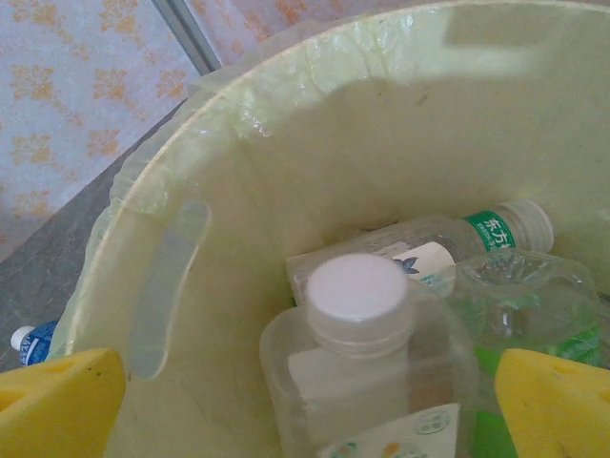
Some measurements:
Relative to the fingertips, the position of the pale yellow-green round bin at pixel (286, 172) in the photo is higher.
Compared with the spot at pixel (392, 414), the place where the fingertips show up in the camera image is higher.
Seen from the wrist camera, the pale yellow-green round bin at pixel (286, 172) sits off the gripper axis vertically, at 0.2 inches up.
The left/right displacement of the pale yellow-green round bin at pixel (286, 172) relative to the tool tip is 0.5 inches left.
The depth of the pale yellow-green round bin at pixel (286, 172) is 8.6 inches.
